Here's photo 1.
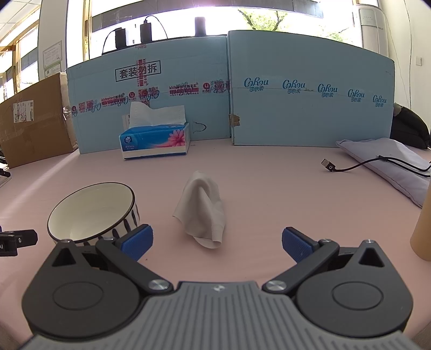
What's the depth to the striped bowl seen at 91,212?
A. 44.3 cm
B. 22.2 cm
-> B
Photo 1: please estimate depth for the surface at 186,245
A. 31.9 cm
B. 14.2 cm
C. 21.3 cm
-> C
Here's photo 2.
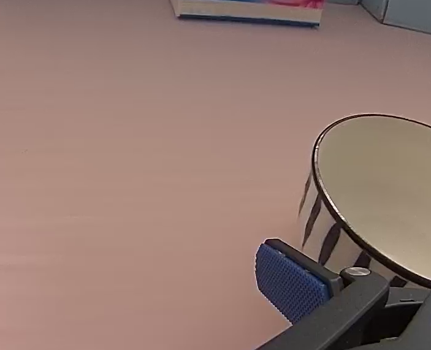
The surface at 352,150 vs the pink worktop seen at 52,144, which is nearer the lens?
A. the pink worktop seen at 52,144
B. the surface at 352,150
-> B
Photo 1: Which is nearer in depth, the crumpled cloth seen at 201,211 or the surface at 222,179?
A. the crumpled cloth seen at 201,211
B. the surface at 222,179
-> A
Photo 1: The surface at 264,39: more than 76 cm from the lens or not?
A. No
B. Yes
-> A
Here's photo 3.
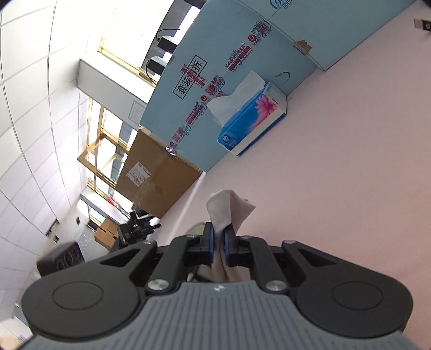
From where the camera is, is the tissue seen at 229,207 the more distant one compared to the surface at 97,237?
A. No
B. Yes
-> A
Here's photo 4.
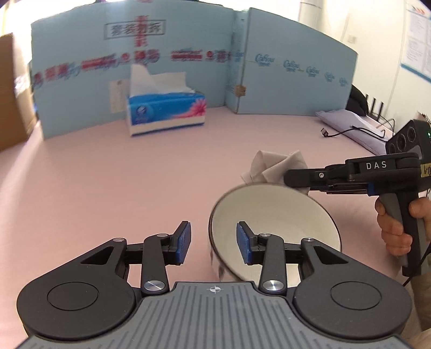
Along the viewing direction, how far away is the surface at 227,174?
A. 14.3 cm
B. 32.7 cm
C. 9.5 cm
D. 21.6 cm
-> B
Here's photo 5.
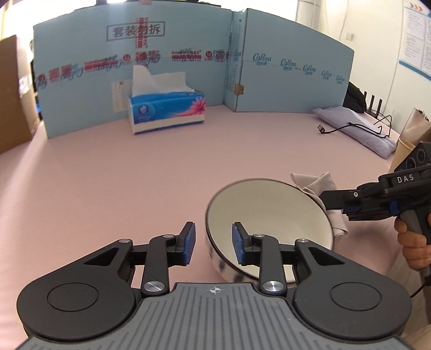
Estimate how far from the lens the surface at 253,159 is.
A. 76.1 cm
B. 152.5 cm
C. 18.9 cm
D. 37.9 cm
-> D
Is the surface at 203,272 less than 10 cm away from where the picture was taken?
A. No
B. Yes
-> A
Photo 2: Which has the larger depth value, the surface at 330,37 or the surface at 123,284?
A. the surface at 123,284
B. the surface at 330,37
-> B
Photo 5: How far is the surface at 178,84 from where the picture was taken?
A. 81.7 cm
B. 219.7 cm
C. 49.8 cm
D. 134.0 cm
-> C
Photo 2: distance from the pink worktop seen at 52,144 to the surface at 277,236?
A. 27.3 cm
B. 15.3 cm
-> B
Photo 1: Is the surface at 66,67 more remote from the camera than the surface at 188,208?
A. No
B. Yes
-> B
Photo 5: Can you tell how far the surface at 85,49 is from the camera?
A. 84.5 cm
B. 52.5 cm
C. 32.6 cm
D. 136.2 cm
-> C
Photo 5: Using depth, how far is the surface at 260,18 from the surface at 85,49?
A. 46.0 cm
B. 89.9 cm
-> A
